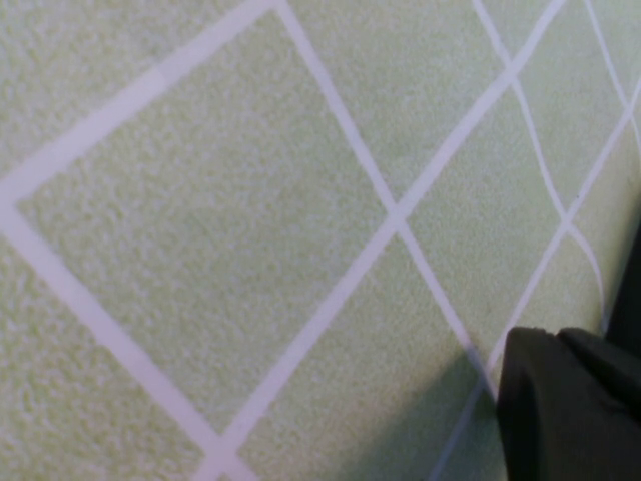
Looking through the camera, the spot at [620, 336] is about 15 cm away.
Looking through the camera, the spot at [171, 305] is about 7 cm away.
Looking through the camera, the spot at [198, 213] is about 7 cm away.
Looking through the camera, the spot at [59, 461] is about 6 cm away.
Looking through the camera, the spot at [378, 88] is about 9 cm away.
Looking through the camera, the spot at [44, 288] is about 6 cm away.
